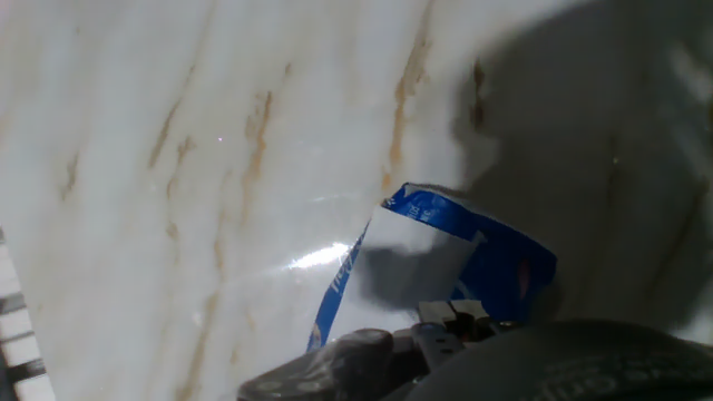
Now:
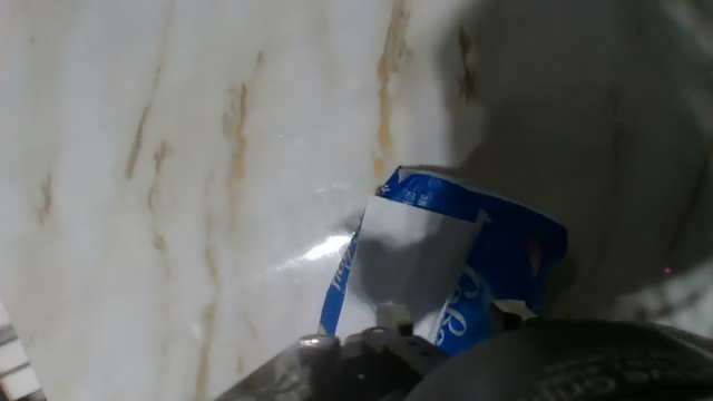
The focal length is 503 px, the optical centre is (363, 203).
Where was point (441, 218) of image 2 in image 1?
[444, 234]
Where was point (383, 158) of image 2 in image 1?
[392, 173]
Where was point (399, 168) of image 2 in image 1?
[406, 184]
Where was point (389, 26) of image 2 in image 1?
[410, 52]
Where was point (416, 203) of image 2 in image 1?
[418, 217]
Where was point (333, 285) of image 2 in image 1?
[332, 288]
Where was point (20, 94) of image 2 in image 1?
[59, 77]
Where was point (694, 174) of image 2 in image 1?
[682, 220]
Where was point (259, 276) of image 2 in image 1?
[262, 273]
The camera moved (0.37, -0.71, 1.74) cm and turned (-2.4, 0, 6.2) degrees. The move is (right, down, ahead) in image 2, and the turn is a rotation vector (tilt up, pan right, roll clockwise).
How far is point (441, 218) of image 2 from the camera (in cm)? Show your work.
Match in image 1: (444, 234)
Lens distortion: small
With the camera's turn undone = (444, 234) rotated by (2.4, 0, -6.2) degrees = (446, 204)
Parallax in y = 204 − 218 = -14 px
Pixels from centre = 204 − 203 = 1 px
Depth = (focal length × move down − pixels from centre × move ahead) ÷ parallax = (503 × (-0.71) − 1 × 1.74) ÷ (-14) = (-357.13 − 1.74) ÷ (-14) = -358.87 ÷ (-14) = 25.6 cm
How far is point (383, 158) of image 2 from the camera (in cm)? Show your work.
Match in image 1: (392, 173)
Lens distortion: small
With the camera's turn undone = (392, 173) rotated by (2.4, 0, -6.2) degrees = (388, 149)
Parallax in y = 149 − 158 = -9 px, too small to triangulate
Depth by eye ≈ 30.3 cm
